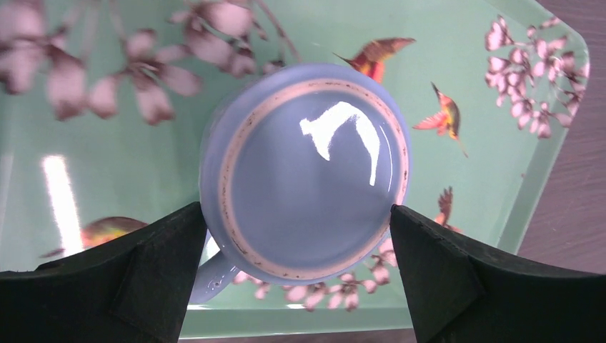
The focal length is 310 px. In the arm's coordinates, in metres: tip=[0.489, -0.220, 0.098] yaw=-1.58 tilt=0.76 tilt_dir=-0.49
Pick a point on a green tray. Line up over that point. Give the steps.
Green tray: at (91, 168)
Spot straight below the gripper: (297, 210)
Error right in the image ≈ -0.095 m
Error up in the image ≈ 0.015 m
Image right, in the arm's axes = (cos(yaw), sin(yaw)) = (cos(-1.58), sin(-1.58)) = (-0.009, -1.000)
Image up, in the arm's axes = (-sin(yaw), cos(yaw)) = (1.000, -0.009)
Move = error right * image right + error up * image up = -0.095 * (-0.009, -1.000) + 0.015 * (1.000, -0.009) = (0.016, 0.095) m
Target = tip + move = (0.489, -0.220) + (0.016, 0.095) = (0.505, -0.125) m
Distance to move = sqrt(0.016^2 + 0.095^2) = 0.096 m
Lined up before the move (within 0.02 m)? 0.096 >= 0.02, so no
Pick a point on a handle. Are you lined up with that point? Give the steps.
Handle: at (217, 271)
Spot straight below the gripper: (297, 210)
Error right in the image ≈ -0.039 m
Error up in the image ≈ -0.026 m
Image right, in the arm's axes = (cos(yaw), sin(yaw)) = (cos(-1.58), sin(-1.58)) = (-0.009, -1.000)
Image up, in the arm's axes = (-sin(yaw), cos(yaw)) = (1.000, -0.009)
Move = error right * image right + error up * image up = -0.039 * (-0.009, -1.000) + (-0.026) * (1.000, -0.009) = (-0.026, 0.039) m
Target = tip + move = (0.489, -0.220) + (-0.026, 0.039) = (0.463, -0.181) m
Distance to move = sqrt((-0.026)^2 + 0.039^2) = 0.047 m
Lined up (within 0.02 m)? 0.047 >= 0.02, so no
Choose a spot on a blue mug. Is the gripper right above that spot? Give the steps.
Blue mug: at (306, 149)
Spot straight below the gripper: (297, 210)
Error right in the image ≈ -0.002 m
Error up in the image ≈ 0.032 m
Image right, in the arm's axes = (cos(yaw), sin(yaw)) = (cos(-1.58), sin(-1.58)) = (-0.009, -1.000)
Image up, in the arm's axes = (-sin(yaw), cos(yaw)) = (1.000, -0.009)
Move = error right * image right + error up * image up = -0.002 * (-0.009, -1.000) + 0.032 * (1.000, -0.009) = (0.032, 0.002) m
Target = tip + move = (0.489, -0.220) + (0.032, 0.002) = (0.521, -0.218) m
Distance to move = sqrt(0.032^2 + 0.002^2) = 0.032 m
Lined up (within 0.02 m)? 0.032 >= 0.02, so no
